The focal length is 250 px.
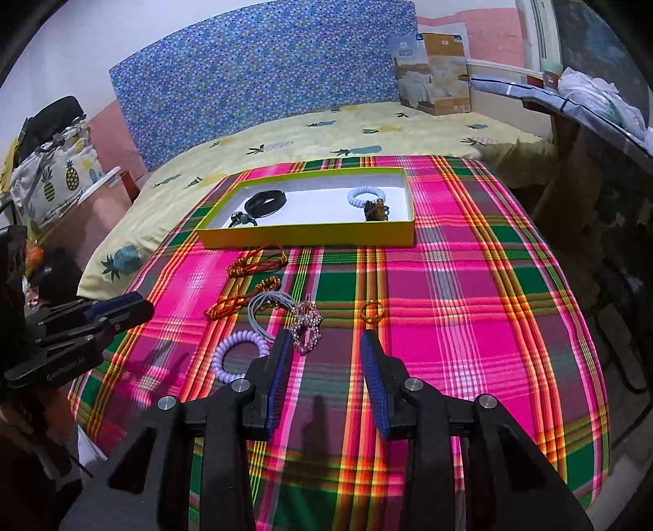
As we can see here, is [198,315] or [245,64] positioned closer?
[198,315]

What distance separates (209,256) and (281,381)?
27.3cm

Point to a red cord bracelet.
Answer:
(261, 262)

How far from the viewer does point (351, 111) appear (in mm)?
1237

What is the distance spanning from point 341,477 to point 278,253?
23.7cm

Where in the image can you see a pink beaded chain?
(308,331)

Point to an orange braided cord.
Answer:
(241, 300)

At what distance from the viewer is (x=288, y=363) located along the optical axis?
103mm

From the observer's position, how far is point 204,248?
0.330 metres

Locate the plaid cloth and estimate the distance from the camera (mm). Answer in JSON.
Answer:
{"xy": [469, 327], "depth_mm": 181}

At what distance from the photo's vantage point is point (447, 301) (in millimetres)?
205

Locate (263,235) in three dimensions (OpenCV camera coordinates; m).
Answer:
(-0.072, -0.046, 0.287)

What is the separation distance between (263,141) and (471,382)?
1211mm

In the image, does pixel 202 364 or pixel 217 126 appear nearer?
pixel 202 364

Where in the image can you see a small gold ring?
[372, 311]

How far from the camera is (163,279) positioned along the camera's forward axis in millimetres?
296

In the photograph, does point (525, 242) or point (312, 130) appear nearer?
point (525, 242)

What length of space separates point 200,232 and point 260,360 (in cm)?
27.1

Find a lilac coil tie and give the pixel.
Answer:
[239,355]

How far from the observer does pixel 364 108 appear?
1.270 m

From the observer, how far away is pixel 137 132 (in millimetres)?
1032

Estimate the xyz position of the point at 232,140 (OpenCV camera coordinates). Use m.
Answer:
(-0.503, -0.731, 1.167)

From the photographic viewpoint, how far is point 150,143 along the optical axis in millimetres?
1118
